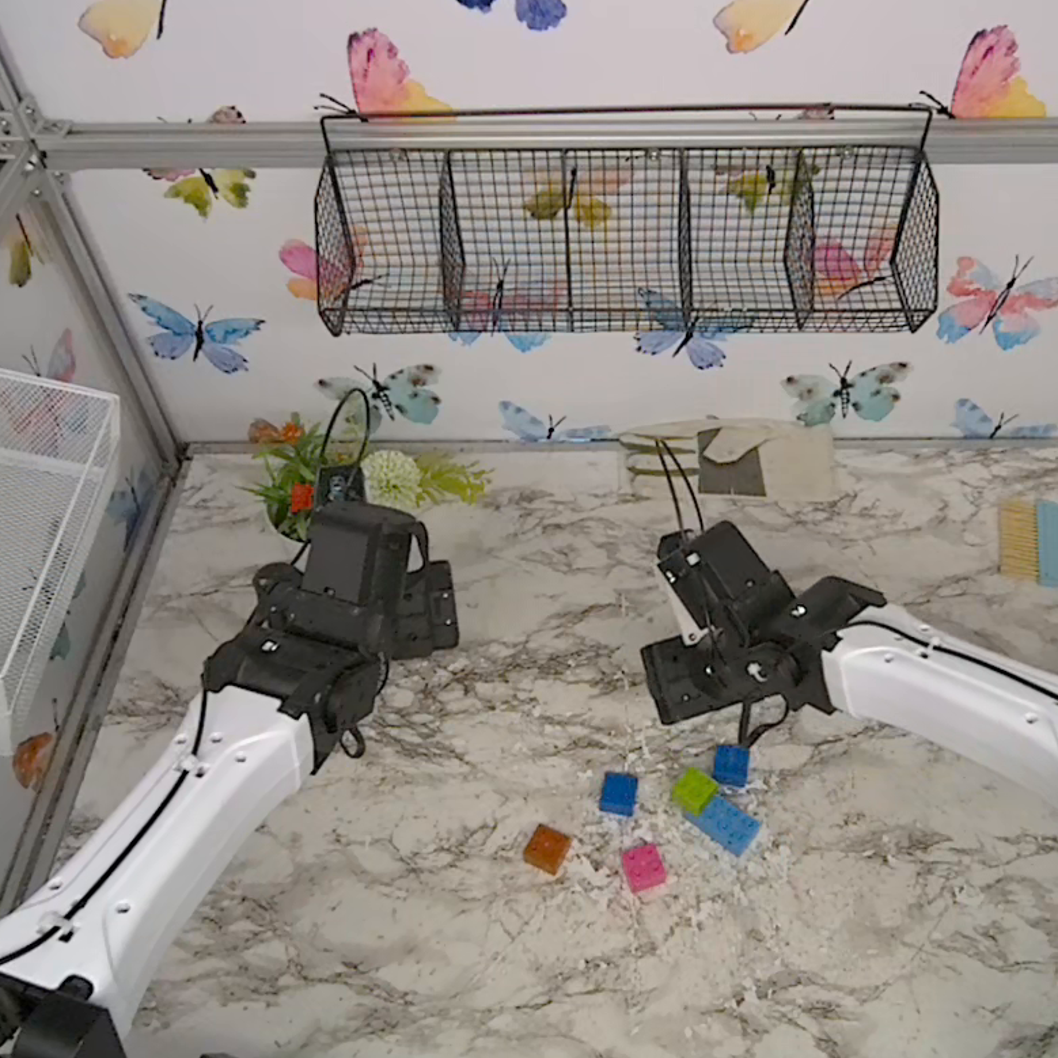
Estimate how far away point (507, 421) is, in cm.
125.5
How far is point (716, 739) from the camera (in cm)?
98.9
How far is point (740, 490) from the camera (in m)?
1.199
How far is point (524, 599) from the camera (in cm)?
110.0
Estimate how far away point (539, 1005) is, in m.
0.836
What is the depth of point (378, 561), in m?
0.637
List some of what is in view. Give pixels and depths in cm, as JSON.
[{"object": "orange lego brick", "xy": [548, 848], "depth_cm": 90.0}, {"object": "long blue lego brick", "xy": [724, 822], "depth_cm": 92.1}, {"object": "green lego brick", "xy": [694, 789], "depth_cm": 91.8}, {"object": "small blue lego brick", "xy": [617, 793], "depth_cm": 93.3}, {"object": "pink lego brick", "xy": [643, 864], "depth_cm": 88.9}, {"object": "potted flower plant", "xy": [294, 455], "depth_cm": 98.3}]
